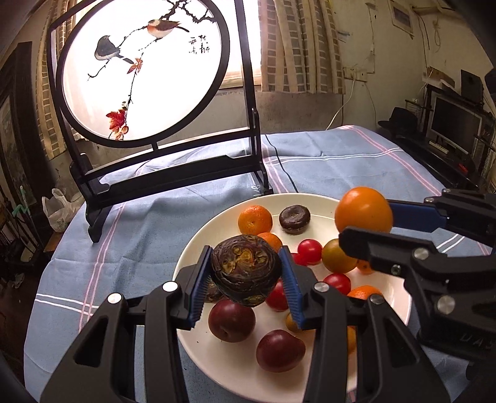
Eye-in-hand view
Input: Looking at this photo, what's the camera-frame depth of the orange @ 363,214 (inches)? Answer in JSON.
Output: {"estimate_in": 3.6}
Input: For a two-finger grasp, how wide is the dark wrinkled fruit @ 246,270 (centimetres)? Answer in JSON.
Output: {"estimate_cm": 4.1}
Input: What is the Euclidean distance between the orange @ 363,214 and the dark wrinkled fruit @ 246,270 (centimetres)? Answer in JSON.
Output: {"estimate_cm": 7.1}
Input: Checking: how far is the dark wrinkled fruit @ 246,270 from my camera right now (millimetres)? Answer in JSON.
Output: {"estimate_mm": 98}
